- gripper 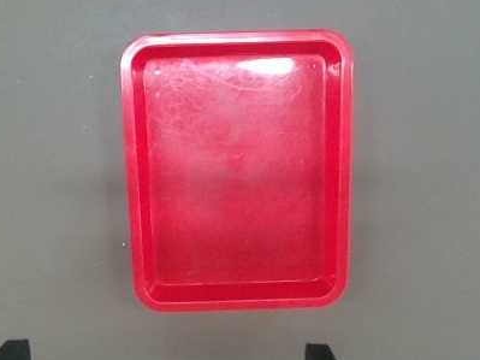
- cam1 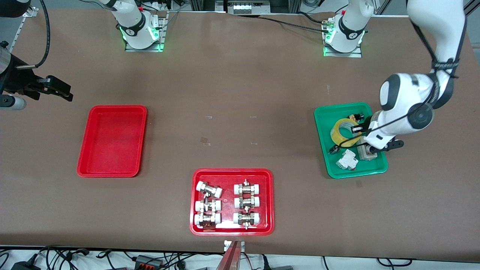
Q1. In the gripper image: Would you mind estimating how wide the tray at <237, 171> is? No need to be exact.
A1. 27 centimeters

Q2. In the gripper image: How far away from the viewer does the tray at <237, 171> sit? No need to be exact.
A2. 58 centimeters

